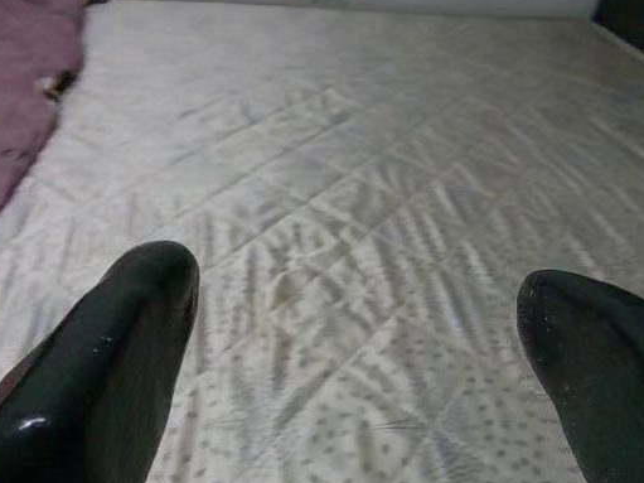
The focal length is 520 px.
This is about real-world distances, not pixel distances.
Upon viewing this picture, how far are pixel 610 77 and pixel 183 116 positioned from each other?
3.006 ft

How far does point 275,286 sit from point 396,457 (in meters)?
0.217

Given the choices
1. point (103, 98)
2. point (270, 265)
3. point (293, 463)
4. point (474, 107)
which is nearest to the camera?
point (293, 463)

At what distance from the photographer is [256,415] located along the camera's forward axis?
441mm

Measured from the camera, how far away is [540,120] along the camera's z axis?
0.919 m

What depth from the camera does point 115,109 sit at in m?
0.812

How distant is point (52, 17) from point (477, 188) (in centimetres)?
84.6

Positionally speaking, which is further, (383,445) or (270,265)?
(270,265)

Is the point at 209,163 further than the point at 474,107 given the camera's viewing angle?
No

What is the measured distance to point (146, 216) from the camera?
2.050 ft

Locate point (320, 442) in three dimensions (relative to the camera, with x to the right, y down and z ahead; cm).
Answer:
(-0.1, 16.8, 42.6)

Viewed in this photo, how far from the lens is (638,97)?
1037 millimetres

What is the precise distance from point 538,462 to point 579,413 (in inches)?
16.02

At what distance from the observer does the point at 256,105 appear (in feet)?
2.811

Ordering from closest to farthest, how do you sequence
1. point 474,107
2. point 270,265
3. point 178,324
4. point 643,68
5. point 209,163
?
point 178,324
point 270,265
point 209,163
point 474,107
point 643,68

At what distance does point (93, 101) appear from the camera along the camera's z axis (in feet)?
2.701

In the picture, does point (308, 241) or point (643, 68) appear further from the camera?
point (643, 68)

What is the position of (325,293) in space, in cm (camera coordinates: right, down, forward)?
(0.3, 5.6, 55.4)

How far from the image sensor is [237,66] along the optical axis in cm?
96.4

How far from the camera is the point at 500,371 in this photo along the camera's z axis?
496 millimetres

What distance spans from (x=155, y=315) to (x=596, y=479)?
0.239 feet

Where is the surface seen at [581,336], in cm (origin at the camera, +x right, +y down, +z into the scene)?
(4.2, 1.5, 8.1)

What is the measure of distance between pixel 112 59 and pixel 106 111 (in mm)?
195
